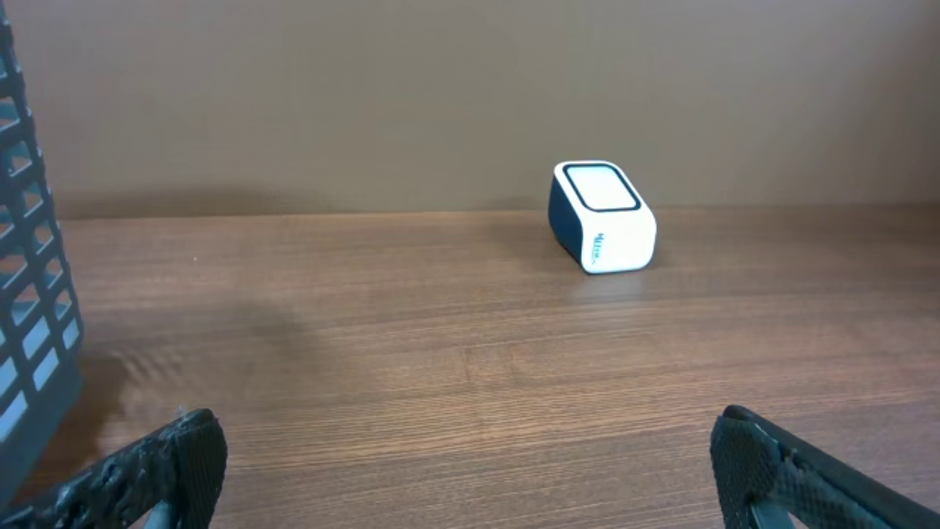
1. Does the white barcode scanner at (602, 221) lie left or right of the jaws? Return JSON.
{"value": "right"}
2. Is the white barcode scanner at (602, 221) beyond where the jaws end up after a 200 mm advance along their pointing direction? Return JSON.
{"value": true}
